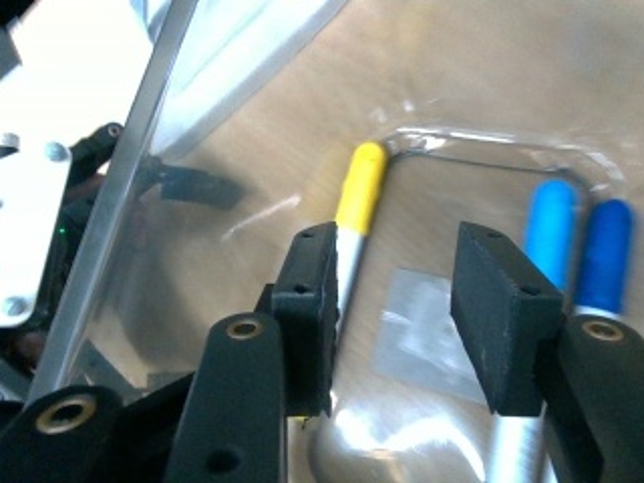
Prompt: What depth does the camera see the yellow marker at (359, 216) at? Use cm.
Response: The yellow marker at (359, 216) is at a depth of 21.0 cm.

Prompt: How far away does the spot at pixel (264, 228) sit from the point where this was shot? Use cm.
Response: The spot at pixel (264, 228) is at a depth of 24.8 cm.

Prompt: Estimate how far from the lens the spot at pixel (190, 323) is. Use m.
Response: The spot at pixel (190, 323) appears at a camera distance of 0.252 m.

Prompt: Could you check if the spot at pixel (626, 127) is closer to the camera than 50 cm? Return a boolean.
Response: True

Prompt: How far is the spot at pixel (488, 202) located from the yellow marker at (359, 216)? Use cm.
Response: Going straight from the spot at pixel (488, 202) to the yellow marker at (359, 216) covers 6.3 cm.

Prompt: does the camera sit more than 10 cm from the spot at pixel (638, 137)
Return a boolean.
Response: True

